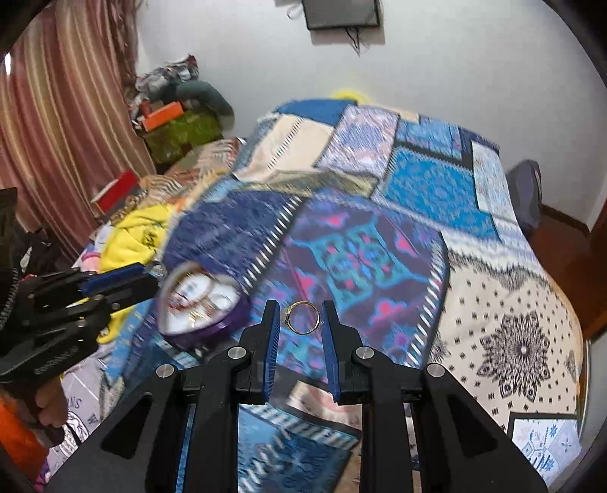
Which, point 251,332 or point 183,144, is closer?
point 251,332

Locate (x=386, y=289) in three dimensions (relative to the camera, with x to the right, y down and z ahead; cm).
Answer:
(9.3, 4.0, 22.7)

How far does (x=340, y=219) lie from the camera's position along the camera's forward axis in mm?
290

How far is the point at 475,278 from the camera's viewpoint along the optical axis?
208 mm

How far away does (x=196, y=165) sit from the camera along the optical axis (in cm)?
99.3

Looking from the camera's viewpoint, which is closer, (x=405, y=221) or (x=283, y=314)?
(x=283, y=314)

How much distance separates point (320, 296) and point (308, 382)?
0.295 feet

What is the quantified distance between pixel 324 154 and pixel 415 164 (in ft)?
0.761

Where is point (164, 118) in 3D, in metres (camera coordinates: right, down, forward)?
(-0.847, -0.857, 1.160)

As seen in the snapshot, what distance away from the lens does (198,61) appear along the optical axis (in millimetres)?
1207

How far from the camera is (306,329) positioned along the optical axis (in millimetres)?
227

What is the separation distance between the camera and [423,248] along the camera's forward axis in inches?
9.97

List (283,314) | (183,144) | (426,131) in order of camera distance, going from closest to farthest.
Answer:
(283,314) < (426,131) < (183,144)

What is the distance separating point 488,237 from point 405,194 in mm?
187

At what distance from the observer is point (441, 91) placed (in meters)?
0.867

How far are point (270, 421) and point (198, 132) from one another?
5.650 feet

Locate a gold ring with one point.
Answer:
(302,317)

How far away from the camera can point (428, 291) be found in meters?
0.216
